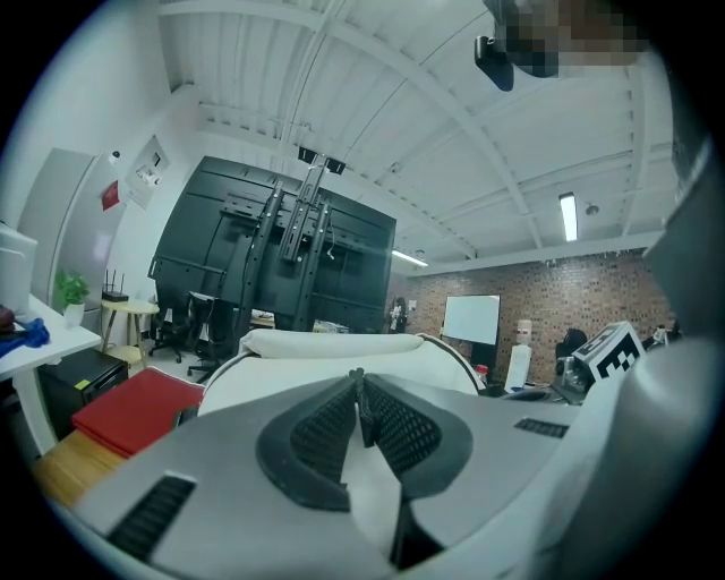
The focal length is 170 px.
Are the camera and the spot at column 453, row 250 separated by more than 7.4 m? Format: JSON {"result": false}
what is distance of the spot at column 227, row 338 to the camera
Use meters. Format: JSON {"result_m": 1.364}
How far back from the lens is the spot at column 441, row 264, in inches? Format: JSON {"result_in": 190.8}
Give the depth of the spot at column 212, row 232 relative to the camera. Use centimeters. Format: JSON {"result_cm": 60.6}
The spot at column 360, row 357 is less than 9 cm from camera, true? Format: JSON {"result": false}
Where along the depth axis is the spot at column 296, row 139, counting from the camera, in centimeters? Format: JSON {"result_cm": 175.9}
